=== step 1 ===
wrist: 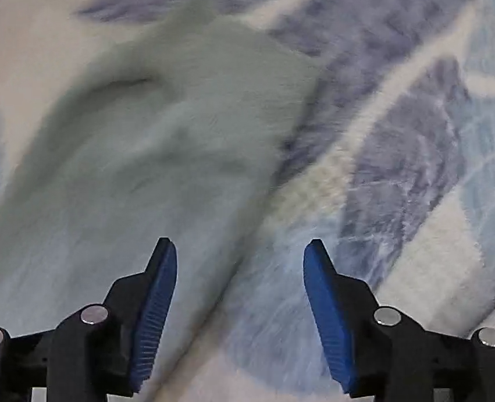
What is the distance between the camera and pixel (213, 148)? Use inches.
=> 7.9
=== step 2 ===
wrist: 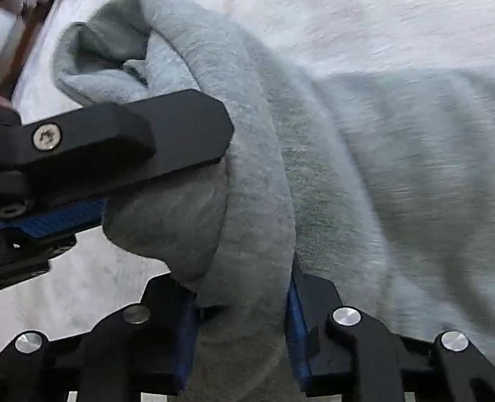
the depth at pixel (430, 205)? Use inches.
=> 6.9
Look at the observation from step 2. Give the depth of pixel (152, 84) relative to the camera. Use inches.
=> 3.7
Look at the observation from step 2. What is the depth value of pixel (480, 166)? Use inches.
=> 6.3
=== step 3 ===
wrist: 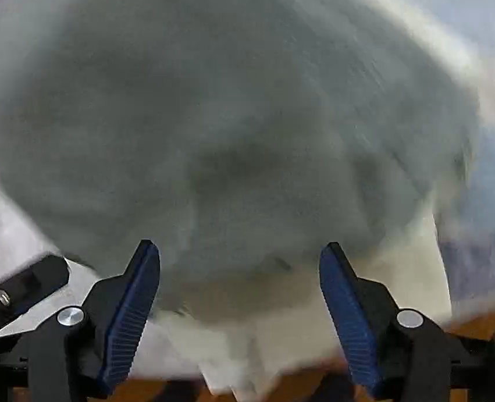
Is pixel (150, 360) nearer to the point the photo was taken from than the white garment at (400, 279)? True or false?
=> False.
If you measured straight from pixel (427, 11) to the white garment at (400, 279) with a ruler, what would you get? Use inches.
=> 8.6
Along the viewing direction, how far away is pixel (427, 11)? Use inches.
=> 9.6
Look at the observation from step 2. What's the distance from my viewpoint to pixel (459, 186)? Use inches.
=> 6.6
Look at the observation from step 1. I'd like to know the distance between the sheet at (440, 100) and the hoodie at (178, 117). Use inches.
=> 6.1
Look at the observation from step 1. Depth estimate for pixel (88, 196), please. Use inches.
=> 8.3
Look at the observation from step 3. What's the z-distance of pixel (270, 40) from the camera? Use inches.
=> 5.5
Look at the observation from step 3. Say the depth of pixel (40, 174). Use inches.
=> 6.3
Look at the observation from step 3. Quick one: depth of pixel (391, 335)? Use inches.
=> 2.9
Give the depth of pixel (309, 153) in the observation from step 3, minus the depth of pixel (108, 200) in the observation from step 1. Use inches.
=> -2.1
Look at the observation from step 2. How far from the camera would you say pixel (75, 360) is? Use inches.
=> 2.7
